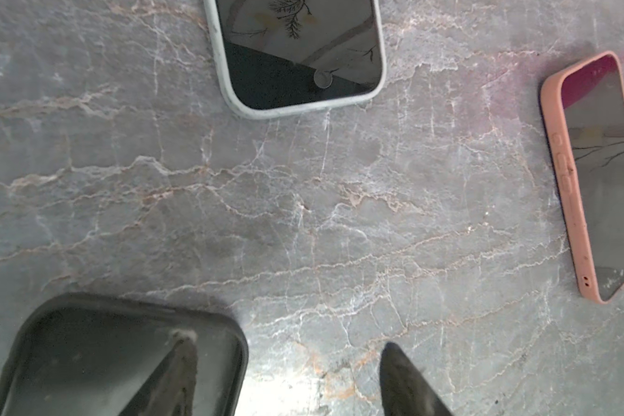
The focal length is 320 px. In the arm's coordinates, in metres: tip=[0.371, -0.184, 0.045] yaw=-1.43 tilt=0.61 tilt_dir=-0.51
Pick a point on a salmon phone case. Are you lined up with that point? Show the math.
Salmon phone case: pixel (552, 103)
Going straight down, the gripper lands at: (249, 310)
Error right in the picture ≈ 0.188 m
Error up in the picture ≈ 0.092 m
Picture right, in the arm's axes = (cos(yaw), sin(yaw)) = (cos(-1.43), sin(-1.43)) = (0.140, -0.990)
Picture up, in the arm's axes = (-sin(yaw), cos(yaw)) = (0.990, 0.140)
Move = error right × picture right + error up × picture up = 0.188 × (0.140, -0.990) + 0.092 × (0.990, 0.140) = (0.117, -0.173) m
Goal = tip + move = (0.371, -0.184) + (0.117, -0.173) = (0.488, -0.357) m
Length of the move = √(0.117² + (-0.173)²) = 0.209 m
Lined up (within 0.02 m)? 0.209 ≥ 0.02, so no
